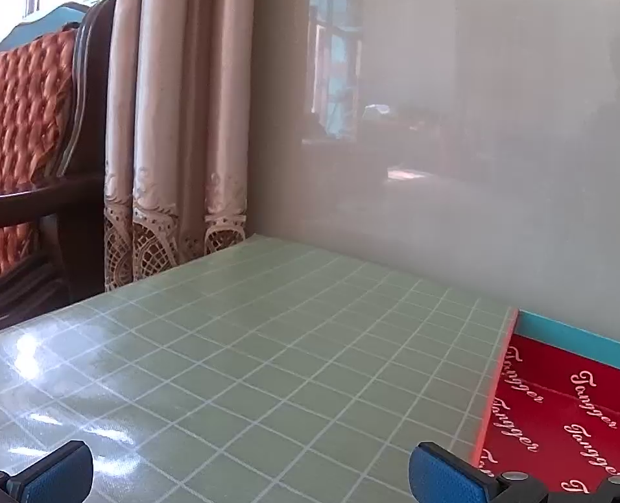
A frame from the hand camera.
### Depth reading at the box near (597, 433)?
0.299 m

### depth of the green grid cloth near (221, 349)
0.361 m

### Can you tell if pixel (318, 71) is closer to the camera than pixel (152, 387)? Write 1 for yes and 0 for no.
0

